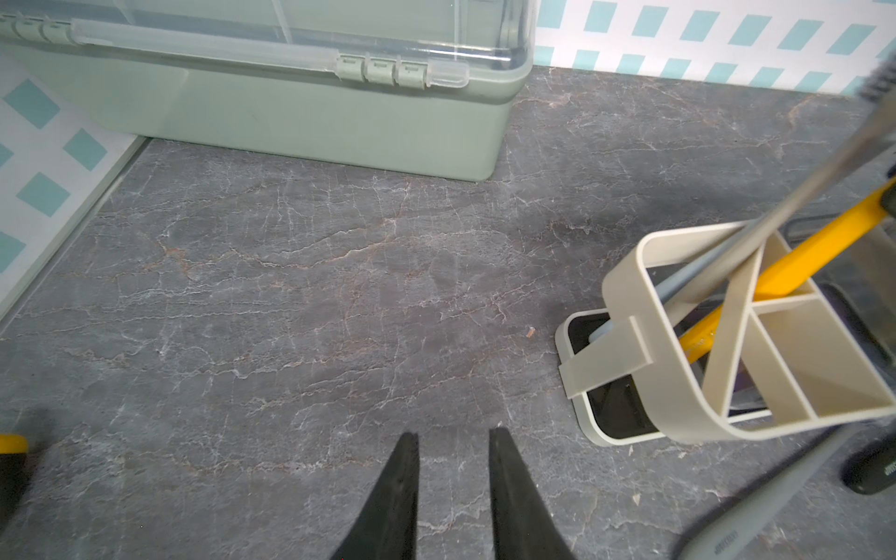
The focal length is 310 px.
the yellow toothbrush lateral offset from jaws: 15.0 cm to the right
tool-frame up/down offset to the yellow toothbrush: 3.6 cm up
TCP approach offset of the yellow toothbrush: 5.6 cm
